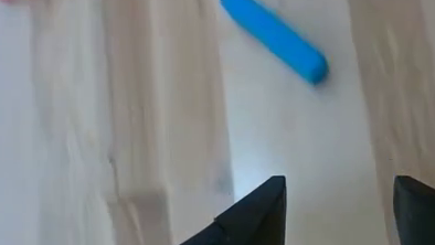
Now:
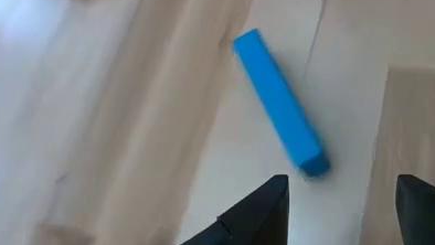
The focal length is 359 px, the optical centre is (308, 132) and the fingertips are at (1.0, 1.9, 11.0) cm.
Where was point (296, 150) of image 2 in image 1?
[300, 65]
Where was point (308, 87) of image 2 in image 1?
[288, 17]
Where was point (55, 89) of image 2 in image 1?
[63, 87]
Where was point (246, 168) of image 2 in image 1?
[265, 98]
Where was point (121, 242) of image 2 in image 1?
[191, 190]
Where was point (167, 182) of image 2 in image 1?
[205, 133]
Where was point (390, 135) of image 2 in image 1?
[363, 37]
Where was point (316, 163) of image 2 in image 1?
[318, 71]
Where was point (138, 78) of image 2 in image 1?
[137, 54]
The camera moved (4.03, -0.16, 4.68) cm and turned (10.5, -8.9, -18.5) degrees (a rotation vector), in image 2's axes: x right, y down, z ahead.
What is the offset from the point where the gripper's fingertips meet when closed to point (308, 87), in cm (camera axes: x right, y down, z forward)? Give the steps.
In image 1: (288, 17)
Lens distortion: small
With the camera's turn undone = (288, 17) rotated by (-10.5, 8.9, 18.5) degrees = (369, 93)
Parallax in x = 369 - 308 = 61 px
Pixels from centre = 369 - 308 = 61 px
Depth = (focal length * move right - pixels from centre * move ahead) / parallax = (359 * 4.03 - 61 * 4.68) / 61 = (1446.77 - 285.48) / 61 = 1161.29 / 61 = 19.0 cm
Right of the camera = (x - centre x) * depth / focal length = (308 - 308) * 19.0 / 359 = 0.0 cm
Down from the camera = (y - centre y) * depth / focal length = (87 - 132) * 19.0 / 359 = -2.4 cm
From the fingertips = (right, down, depth) - fingertips = (0.0, -2.4, 19.0) - (1.0, 1.9, 11.0) = (-1.0, -4.3, 8.0) cm
Between the fingers? no
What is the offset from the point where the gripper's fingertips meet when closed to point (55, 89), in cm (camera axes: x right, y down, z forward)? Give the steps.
In image 1: (63, 87)
Lens distortion: small
With the camera's turn undone = (63, 87) rotated by (-10.5, 8.9, 18.5) degrees = (155, 94)
Parallax in x = 155 - 55 = 100 px
Pixels from centre = 155 - 308 = -153 px
Depth = (focal length * move right - pixels from centre * move ahead) / parallax = (359 * 4.03 - (-153) * 4.68) / 100 = (1446.77 - (-716.04)) / 100 = 2162.81 / 100 = 21.6 cm
Right of the camera: about -15.4 cm
Down from the camera: about -2.6 cm
From the fingertips = (right, down, depth) - fingertips = (-15.4, -2.6, 21.6) - (1.0, 1.9, 11.0) = (-16.4, -4.5, 10.6) cm
Between the fingers? no
